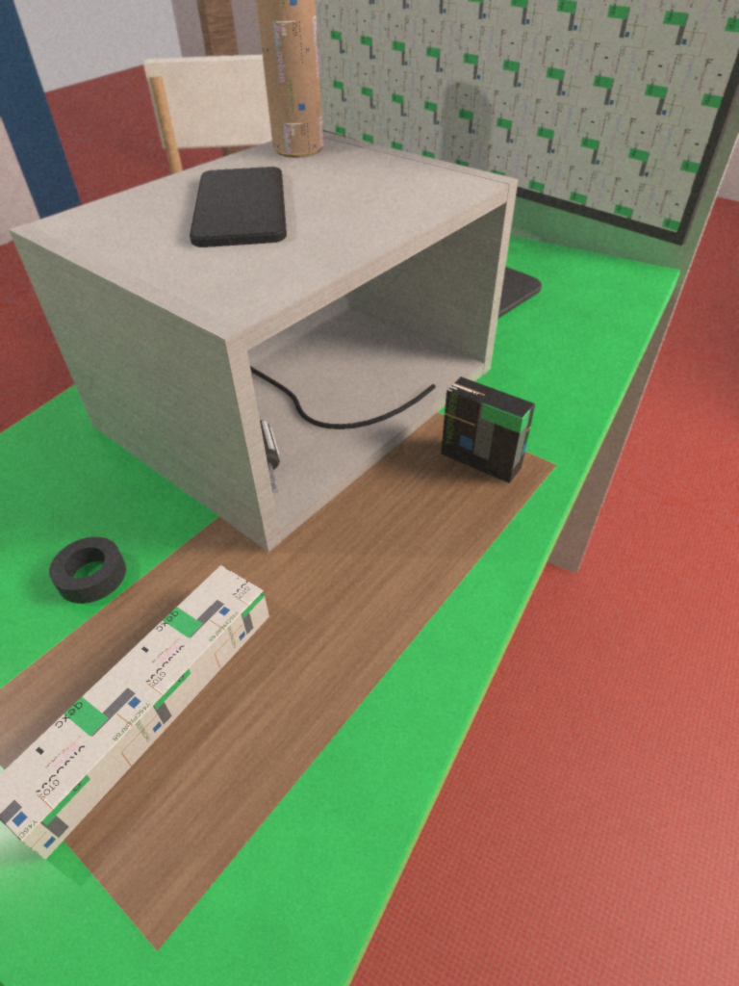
pixel (x=407, y=334) to pixel (x=124, y=759) depth separation (cm) = 35.6
Euclidean the box at (x=126, y=712)–pixel (x=153, y=806) (cm) = 6.1
closest between pixel (x=153, y=806) and pixel (x=307, y=333) = pixel (x=153, y=806)
pixel (x=726, y=782) z-depth (cm) = 108.3
3D dist pixel (x=407, y=334) to pixel (x=384, y=356) (cm) = 5.6
the box at (x=126, y=712) vs pixel (x=384, y=356) farther = pixel (x=384, y=356)
depth reading for pixel (x=452, y=406) (cm) = 57.4
distance pixel (x=124, y=759) to pixel (x=307, y=333) (cm) = 52.3
